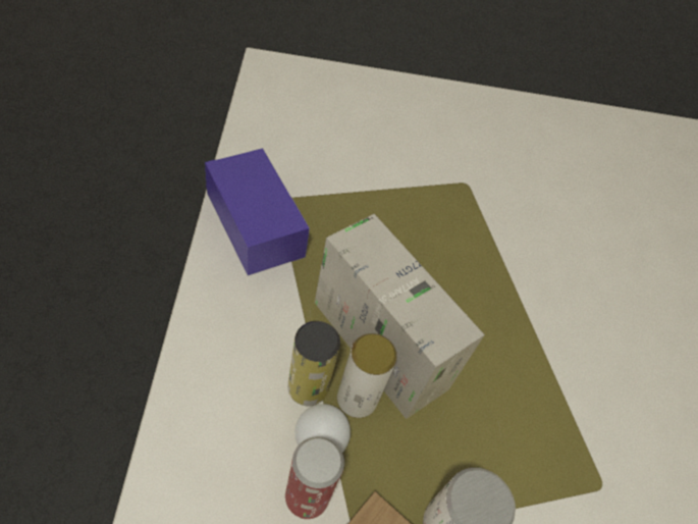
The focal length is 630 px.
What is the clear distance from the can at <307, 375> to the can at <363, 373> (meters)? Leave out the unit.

0.013

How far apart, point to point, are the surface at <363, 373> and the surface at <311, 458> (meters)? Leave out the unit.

0.117

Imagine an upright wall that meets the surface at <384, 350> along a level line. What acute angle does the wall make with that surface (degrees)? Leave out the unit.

90

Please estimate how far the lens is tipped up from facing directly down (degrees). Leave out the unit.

37

